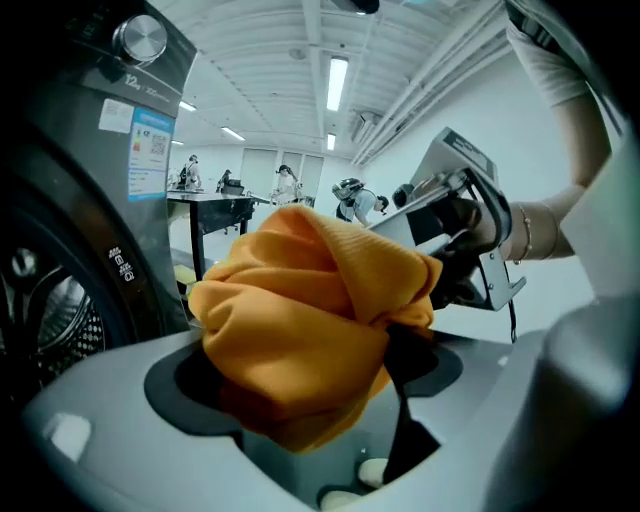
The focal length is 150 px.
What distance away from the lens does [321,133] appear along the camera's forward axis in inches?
133.43

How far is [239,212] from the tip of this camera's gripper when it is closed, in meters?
0.89

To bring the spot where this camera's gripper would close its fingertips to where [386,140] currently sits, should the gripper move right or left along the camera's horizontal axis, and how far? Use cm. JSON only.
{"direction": "right", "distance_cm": 156.8}

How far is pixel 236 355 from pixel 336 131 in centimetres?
462.2

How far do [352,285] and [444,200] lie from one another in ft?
0.25

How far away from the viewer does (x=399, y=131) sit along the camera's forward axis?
2182 mm

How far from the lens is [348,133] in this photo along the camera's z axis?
3.25 m

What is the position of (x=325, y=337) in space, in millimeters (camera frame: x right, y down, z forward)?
(4, 43, 73)

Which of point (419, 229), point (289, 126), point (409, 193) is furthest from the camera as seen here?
point (289, 126)

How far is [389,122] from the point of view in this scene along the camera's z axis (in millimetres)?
2031

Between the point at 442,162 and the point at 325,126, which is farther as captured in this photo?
the point at 325,126

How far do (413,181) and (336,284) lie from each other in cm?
13.1

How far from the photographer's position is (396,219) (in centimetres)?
7.2

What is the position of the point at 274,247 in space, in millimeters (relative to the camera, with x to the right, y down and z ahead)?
(-27, -5, 93)

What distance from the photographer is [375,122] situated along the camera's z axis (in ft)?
7.45

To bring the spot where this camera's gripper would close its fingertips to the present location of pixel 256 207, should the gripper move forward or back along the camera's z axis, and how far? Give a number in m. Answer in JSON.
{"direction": "forward", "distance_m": 2.965}

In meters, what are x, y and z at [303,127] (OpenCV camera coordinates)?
(-0.364, -3.402, 3.306)

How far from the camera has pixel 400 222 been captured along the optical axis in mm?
72

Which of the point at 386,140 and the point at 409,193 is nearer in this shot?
the point at 409,193

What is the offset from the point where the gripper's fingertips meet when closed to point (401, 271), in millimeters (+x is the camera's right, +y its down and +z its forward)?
(37, -44, -35)

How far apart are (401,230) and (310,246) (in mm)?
52

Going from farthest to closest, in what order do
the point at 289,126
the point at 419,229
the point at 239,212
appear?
the point at 289,126 → the point at 239,212 → the point at 419,229

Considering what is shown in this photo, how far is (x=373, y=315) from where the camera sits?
0.08m

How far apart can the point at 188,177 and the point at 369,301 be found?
4324 millimetres

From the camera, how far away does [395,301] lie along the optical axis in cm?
7.6

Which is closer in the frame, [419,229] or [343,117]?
[419,229]
